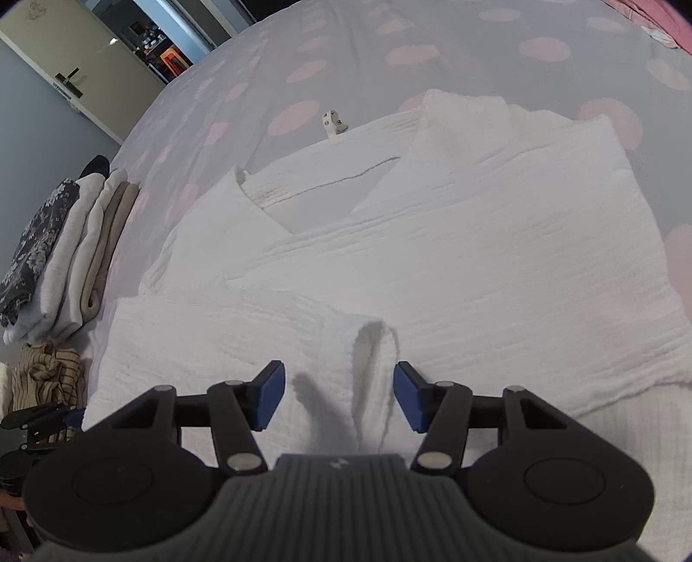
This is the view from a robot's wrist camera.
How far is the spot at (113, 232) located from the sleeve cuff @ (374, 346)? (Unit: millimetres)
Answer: Straight line: 515 mm.
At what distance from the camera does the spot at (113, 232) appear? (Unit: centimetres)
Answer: About 45.6 cm.
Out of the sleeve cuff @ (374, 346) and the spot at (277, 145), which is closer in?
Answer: That's the sleeve cuff @ (374, 346).
